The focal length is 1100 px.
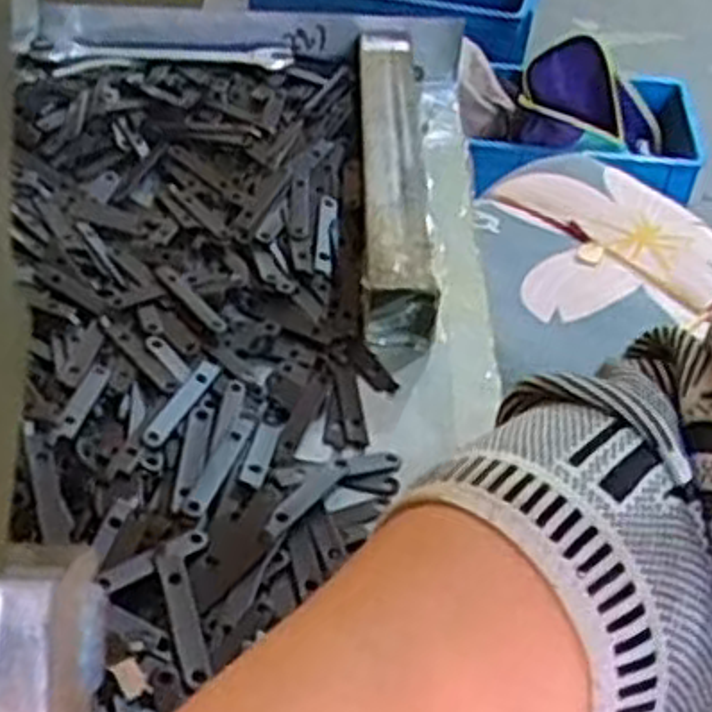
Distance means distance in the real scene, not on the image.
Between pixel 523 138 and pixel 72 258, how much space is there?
1.423m

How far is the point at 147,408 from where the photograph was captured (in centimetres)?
41.6

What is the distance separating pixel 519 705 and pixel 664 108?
1.873 meters

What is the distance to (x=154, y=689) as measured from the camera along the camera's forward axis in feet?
1.052

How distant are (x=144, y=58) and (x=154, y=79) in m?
0.028

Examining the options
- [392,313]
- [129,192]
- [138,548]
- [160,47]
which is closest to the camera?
[138,548]

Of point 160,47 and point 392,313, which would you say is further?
point 160,47

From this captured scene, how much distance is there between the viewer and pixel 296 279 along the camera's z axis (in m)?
0.488

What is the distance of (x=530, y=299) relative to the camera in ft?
3.000

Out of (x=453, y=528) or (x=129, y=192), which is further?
(x=129, y=192)

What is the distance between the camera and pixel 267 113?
58.0 cm

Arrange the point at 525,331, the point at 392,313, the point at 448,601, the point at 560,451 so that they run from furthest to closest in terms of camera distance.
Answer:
the point at 525,331 > the point at 392,313 > the point at 560,451 > the point at 448,601

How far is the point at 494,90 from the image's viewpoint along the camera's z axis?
1.943 meters

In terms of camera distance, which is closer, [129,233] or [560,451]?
[560,451]

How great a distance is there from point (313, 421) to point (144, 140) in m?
0.213

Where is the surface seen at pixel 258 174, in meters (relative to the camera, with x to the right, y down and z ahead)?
(-0.048, -0.090, 0.542)

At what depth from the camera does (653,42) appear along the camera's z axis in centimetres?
268.9

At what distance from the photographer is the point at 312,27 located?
62.5 centimetres

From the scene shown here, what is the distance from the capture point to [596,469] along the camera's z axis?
29.4 centimetres

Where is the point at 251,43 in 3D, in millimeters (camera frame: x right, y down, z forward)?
(-59, -177, 622)

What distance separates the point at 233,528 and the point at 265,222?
0.600 feet

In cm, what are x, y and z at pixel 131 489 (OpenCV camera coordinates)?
(-7.8, 4.6, 38.3)

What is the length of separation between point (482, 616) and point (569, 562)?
29 mm
